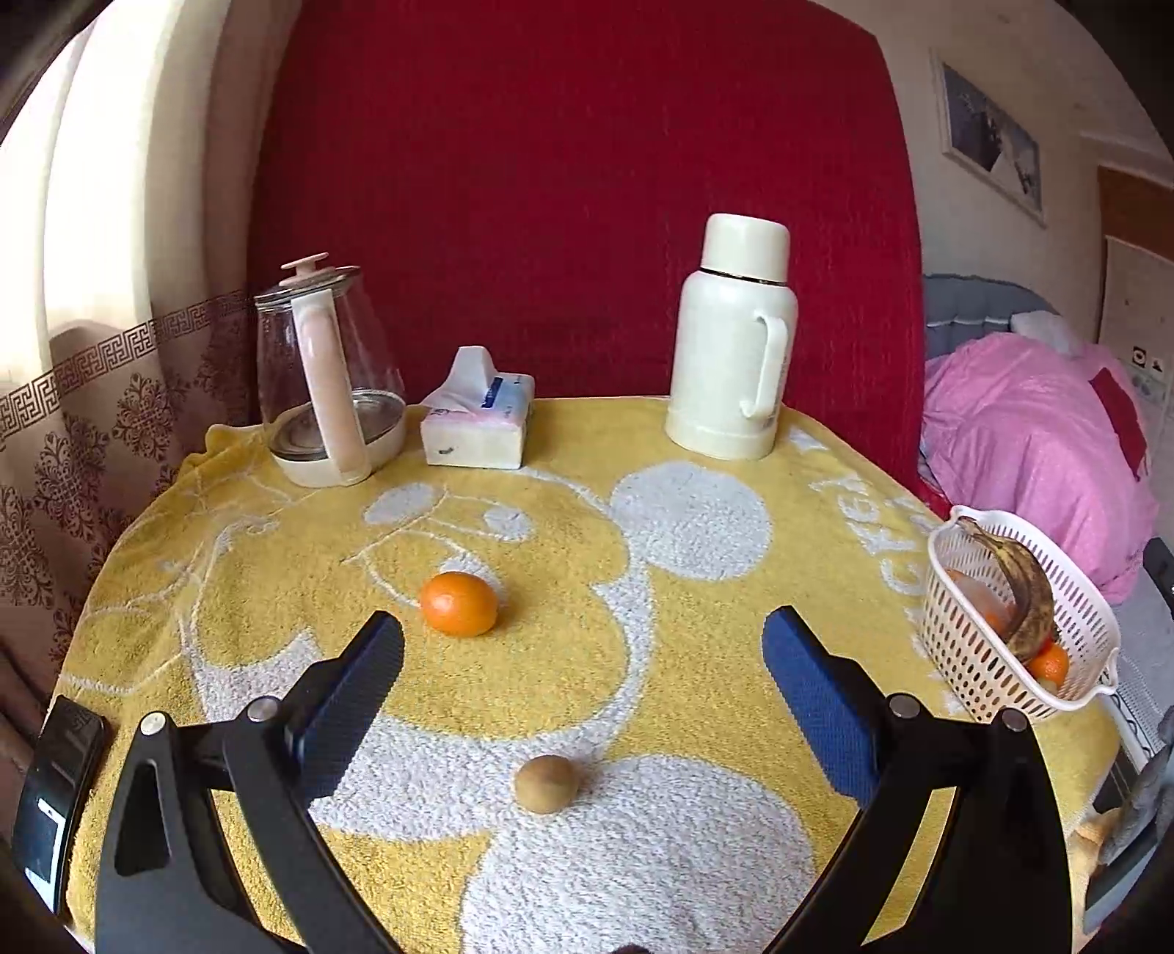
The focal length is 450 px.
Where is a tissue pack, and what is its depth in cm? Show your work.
Location: (475, 422)
Edge pixels: (423, 402), (528, 412)
Size in pixels = sqrt((528 - 423)**2 + (412 - 402)**2) = 105 px
Real size ~ 9.9 cm
Distance = focal length * real size / size in pixels = 450 * 9.9 / 105 = 42.4 cm
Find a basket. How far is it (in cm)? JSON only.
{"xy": [952, 627], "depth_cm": 18.6}
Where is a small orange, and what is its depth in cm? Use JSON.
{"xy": [458, 604], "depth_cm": 23.4}
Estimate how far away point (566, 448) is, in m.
0.446
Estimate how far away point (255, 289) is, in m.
0.767
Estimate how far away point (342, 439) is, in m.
0.311
